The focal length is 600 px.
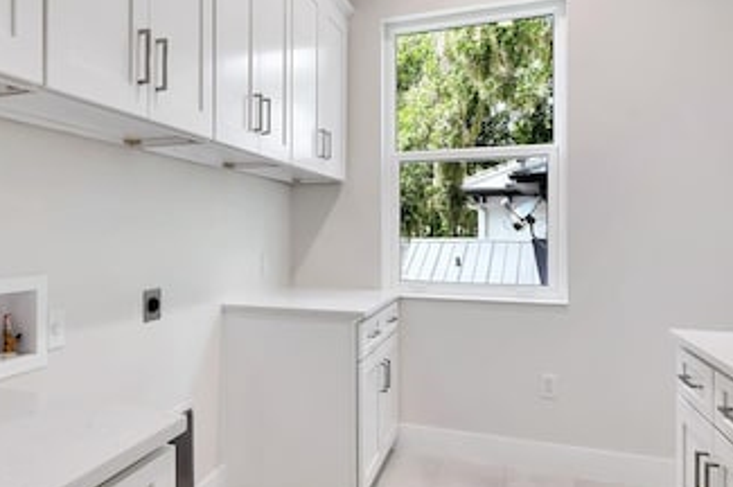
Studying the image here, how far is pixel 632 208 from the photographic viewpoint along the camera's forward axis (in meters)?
3.24

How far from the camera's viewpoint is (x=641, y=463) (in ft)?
10.5

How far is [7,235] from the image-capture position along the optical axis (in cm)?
139

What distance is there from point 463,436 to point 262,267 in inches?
54.2

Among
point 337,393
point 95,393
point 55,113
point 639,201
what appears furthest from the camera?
point 639,201

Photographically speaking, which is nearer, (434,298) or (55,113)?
(55,113)

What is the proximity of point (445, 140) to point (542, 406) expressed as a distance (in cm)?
147

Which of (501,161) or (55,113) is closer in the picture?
(55,113)

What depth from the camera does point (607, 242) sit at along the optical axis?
10.7 ft

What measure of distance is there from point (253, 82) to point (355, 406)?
4.43 ft

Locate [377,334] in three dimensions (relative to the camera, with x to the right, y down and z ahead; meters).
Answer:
(0.02, 0.43, 2.89)

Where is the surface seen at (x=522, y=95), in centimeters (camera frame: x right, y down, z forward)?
(77, -78, 343)

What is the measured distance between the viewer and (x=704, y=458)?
193 cm

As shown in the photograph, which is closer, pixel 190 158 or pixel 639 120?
pixel 190 158

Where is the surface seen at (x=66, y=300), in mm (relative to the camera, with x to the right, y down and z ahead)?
(-878, 170, 1610)

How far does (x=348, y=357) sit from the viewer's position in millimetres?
2509

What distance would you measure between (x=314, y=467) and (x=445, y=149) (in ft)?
6.07

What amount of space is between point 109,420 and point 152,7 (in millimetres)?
1057

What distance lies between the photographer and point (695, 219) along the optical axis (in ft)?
10.5

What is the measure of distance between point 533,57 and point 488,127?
1.35 ft

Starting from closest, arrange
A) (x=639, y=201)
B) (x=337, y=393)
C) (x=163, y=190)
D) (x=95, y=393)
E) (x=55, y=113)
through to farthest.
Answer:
(x=55, y=113), (x=95, y=393), (x=163, y=190), (x=337, y=393), (x=639, y=201)

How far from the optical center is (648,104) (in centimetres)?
323

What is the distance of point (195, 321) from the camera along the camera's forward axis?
2351mm
